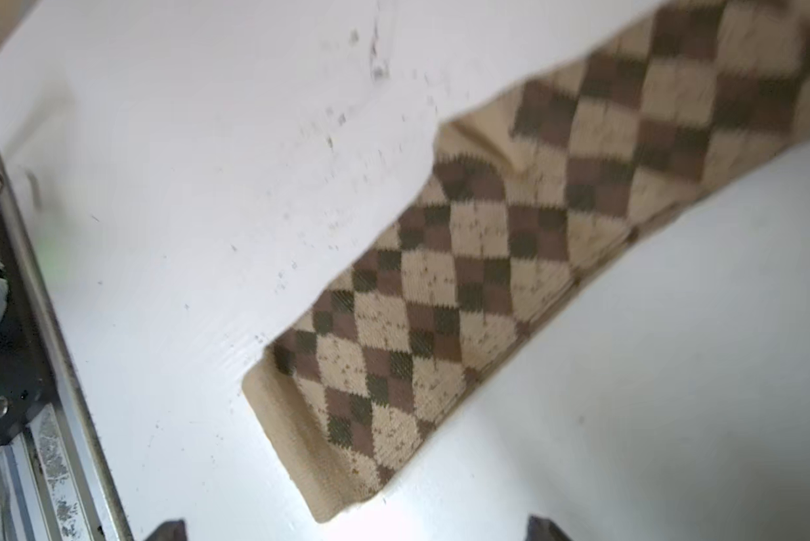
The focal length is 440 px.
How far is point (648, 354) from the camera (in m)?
0.175
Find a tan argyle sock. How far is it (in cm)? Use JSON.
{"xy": [608, 142], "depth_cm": 19.4}
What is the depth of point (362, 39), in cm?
26.2
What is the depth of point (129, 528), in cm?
25.3
